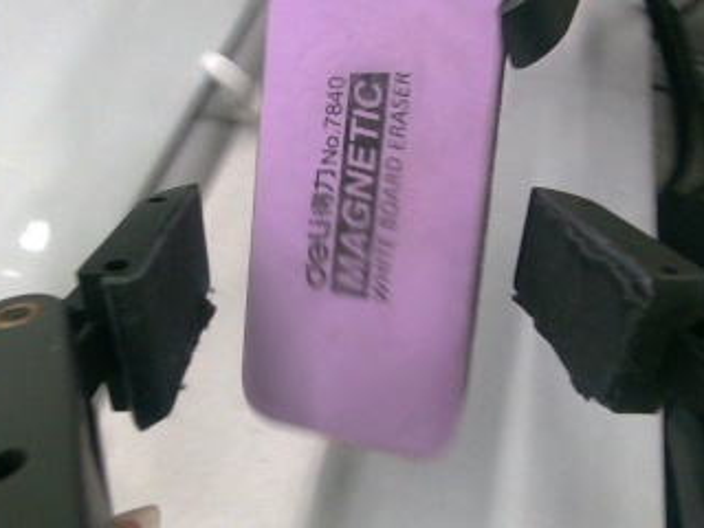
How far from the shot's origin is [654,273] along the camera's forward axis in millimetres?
75

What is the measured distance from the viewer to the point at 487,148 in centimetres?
9.3

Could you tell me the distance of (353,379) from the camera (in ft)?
0.33

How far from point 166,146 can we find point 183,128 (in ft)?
0.04

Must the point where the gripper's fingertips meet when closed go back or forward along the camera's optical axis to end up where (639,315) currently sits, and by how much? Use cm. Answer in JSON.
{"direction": "back", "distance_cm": 3.2}

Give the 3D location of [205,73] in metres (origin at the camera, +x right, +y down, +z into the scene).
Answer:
(-0.065, -0.085, 0.209)

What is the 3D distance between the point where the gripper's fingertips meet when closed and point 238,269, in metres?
0.10

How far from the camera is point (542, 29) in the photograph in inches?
3.59

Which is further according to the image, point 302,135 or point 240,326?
point 240,326

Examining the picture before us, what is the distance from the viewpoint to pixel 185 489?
15.7 cm

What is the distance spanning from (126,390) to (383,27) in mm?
82

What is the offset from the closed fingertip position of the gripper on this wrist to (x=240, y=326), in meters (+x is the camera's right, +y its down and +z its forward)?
(-0.044, 0.029, 0.078)

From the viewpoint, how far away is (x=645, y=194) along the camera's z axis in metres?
0.21

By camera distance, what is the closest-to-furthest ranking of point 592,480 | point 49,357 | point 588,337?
1. point 49,357
2. point 588,337
3. point 592,480

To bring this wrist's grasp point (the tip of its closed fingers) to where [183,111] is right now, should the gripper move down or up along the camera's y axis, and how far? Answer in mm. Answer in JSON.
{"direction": "up", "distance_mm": 60}

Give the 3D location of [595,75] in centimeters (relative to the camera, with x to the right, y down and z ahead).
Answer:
(12.1, -9.4, 24.2)

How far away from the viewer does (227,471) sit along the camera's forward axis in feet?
0.52

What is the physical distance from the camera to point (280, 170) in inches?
3.92

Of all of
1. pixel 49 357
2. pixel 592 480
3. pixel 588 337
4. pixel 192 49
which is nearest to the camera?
pixel 49 357

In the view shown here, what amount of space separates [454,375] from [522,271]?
1.06 inches

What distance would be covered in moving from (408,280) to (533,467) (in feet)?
0.33

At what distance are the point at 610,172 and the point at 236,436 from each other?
0.19 metres

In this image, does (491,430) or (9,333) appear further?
(491,430)

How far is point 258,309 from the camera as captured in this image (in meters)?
0.10

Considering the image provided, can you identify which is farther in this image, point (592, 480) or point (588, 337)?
point (592, 480)

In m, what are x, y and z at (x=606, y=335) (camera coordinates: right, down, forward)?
(0.043, 0.012, 0.081)
